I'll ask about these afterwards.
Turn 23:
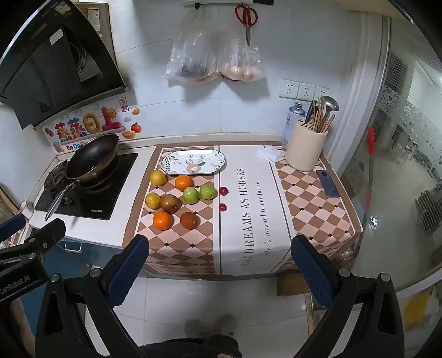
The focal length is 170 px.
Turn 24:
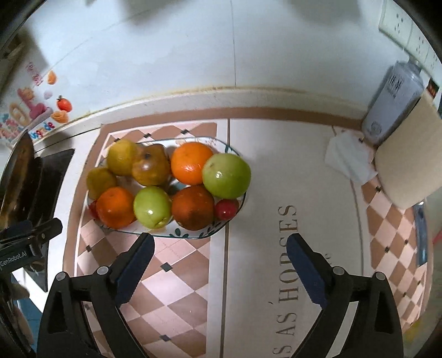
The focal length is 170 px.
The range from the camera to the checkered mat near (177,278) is 8.3 inches.
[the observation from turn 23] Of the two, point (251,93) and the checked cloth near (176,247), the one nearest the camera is the checked cloth near (176,247).
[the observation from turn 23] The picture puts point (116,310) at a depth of 34.9 inches.
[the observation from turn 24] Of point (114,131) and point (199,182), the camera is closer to point (199,182).
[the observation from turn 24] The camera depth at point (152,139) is 12.4 inches.
